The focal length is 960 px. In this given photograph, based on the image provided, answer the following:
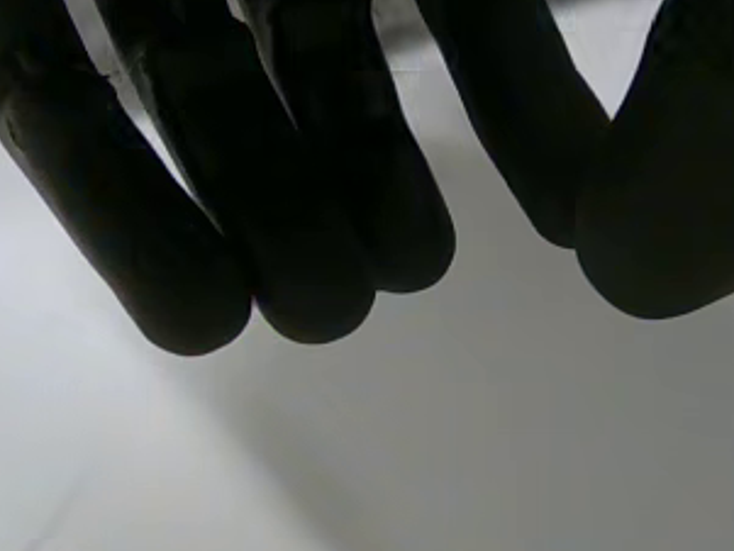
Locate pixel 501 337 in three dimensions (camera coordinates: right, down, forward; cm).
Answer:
(2.6, 1.2, 18.7)

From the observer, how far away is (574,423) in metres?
0.173

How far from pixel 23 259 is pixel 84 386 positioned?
5.4cm

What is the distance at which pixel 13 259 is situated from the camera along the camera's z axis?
281 mm

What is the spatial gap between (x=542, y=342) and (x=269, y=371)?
0.210 ft

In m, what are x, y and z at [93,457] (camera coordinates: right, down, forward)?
(-0.066, 0.044, 0.233)

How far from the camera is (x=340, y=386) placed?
202mm

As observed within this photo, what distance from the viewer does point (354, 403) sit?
19.8 centimetres

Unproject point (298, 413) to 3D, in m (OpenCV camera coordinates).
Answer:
(-0.014, 0.030, 0.205)

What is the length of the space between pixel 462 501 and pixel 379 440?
0.075 feet

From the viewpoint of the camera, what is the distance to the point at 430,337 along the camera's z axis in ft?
0.640

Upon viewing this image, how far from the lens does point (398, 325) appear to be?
200 millimetres

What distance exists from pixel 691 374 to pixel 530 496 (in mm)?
36

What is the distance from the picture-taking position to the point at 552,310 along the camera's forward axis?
184mm

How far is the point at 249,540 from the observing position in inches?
7.87

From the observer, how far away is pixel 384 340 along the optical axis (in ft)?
0.658
